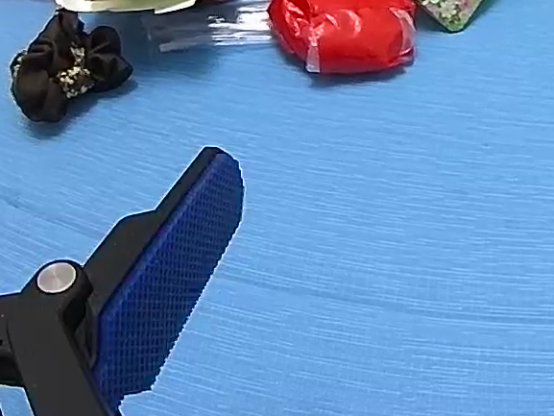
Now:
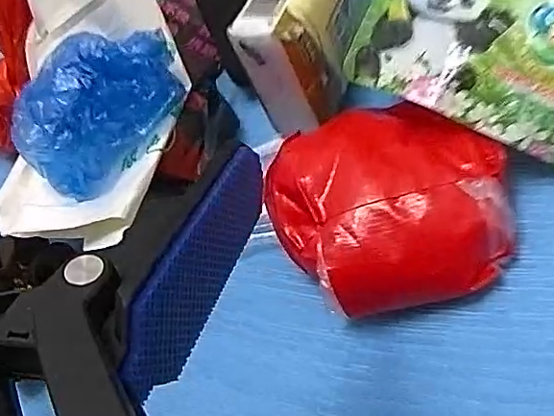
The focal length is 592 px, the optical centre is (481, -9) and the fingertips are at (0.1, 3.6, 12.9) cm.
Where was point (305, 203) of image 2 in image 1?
[305, 5]
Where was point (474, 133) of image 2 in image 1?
out of view
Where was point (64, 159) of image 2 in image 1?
out of view
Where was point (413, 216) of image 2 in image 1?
[365, 19]
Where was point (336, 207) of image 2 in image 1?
[323, 9]
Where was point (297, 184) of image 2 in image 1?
out of view
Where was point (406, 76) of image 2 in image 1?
out of view
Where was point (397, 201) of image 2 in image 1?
[358, 10]
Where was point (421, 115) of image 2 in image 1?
out of view
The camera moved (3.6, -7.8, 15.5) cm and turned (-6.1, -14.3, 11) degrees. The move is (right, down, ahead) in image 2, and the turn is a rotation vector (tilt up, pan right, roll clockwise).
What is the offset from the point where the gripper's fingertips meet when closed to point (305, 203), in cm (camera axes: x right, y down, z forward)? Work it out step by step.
Match in image 1: (305, 5)
Lens distortion: large, but it mostly cancels out here
With the camera's turn undone = (305, 5) rotated by (6.1, 14.3, -11) degrees = (457, -39)
Disparity in y = -39 − 203 = -242 px
Pixels from centre = -39 − (-9) = -30 px
Depth = (focal length × move down − pixels from centre × move ahead) ÷ disparity = (592 × (-7.8) − (-30) × 15.5) ÷ (-242) = (-4617.6 − (-465)) ÷ (-242) = -4152.6 ÷ (-242) = 17.2 cm
Right of the camera ≈ -5.5 cm
Down from the camera ≈ 6.7 cm
Offset = (right, down, depth) − fingertips = (-5.5, 6.7, 17.2) − (0.1, 3.6, 12.9) = (-5.6, 3.1, 4.3) cm
Between the fingers? no
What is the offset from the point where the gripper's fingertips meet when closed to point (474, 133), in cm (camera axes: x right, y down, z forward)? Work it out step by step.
Match in image 1: out of view, so can't triangulate
Estimated depth ≈ 18.1 cm
Right of the camera = (x − centre x) × depth ÷ focal length = (474 − 481) × 18.1 ÷ 592 = -0.2 cm
Down from the camera = (y − centre y) × depth ÷ focal length = (133 − (-9)) × 18.1 ÷ 592 = 4.3 cm
Offset = (right, down, depth) − fingertips = (-0.2, 4.3, 18.1) − (0.1, 3.6, 12.9) = (-0.3, 0.7, 5.2) cm
Between the fingers? no
